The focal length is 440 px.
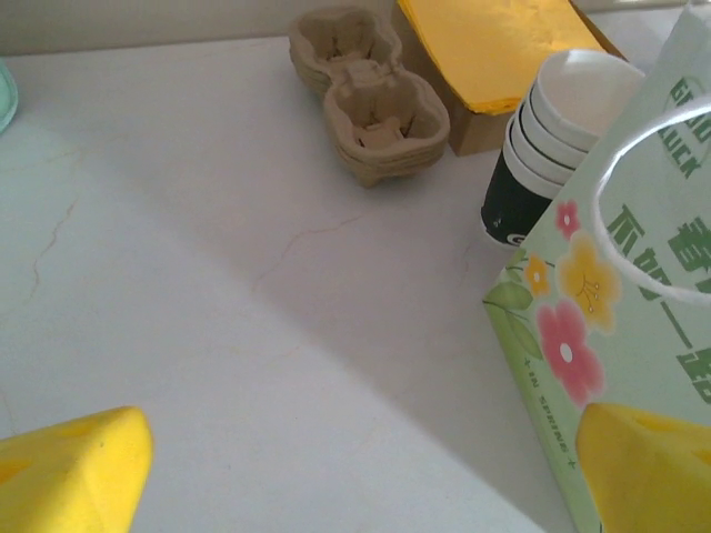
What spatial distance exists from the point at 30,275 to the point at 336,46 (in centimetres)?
37.1

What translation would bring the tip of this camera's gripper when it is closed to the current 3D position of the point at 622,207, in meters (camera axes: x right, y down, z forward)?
(0.123, -0.062, 0.109)

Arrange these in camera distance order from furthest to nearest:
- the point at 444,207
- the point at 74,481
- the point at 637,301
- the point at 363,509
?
the point at 444,207 → the point at 363,509 → the point at 637,301 → the point at 74,481

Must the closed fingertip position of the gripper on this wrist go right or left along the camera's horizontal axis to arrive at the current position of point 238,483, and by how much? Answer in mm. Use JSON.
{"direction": "left", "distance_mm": 84}

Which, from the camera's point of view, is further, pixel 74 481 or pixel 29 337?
pixel 29 337

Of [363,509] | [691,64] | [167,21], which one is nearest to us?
[691,64]

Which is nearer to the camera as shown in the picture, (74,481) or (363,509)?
(74,481)

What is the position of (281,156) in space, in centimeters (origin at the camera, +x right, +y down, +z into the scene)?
(-7.6, -11.3, 44.8)

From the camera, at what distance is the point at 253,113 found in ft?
1.554

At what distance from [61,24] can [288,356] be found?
1.573ft

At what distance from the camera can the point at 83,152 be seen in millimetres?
433

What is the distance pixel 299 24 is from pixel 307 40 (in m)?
0.024

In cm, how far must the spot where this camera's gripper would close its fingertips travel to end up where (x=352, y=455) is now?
24.7

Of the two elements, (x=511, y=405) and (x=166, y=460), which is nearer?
(x=166, y=460)

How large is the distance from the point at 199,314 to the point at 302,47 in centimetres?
27.6

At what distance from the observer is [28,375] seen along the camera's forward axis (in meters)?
0.328

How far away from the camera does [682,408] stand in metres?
0.191

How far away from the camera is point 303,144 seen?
0.457 m

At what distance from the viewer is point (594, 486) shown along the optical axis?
88 millimetres

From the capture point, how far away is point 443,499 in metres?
0.308

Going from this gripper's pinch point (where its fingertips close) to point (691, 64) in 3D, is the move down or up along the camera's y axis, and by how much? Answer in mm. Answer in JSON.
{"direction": "up", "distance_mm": 108}

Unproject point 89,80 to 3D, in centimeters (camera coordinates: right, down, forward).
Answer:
(-29.7, -20.7, 48.1)

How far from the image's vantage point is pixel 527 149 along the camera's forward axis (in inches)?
12.20

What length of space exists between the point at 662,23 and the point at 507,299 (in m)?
0.563

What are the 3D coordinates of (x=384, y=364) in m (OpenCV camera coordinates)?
(0.023, 0.080, 0.352)

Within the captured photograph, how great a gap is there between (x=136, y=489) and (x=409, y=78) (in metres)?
0.406

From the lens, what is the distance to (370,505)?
303mm
